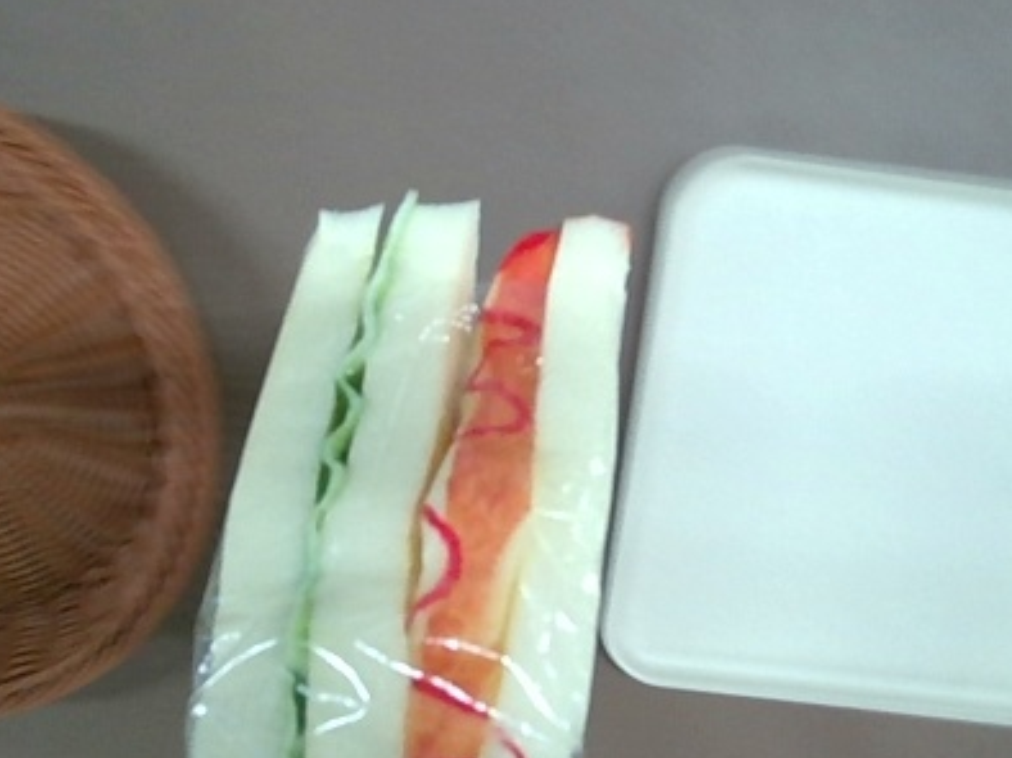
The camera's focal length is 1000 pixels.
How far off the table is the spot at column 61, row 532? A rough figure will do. around 18 millimetres
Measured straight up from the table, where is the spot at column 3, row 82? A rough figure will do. around 0 millimetres
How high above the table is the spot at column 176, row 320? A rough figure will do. around 56 millimetres
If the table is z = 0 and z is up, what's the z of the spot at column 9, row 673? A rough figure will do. around 49 millimetres
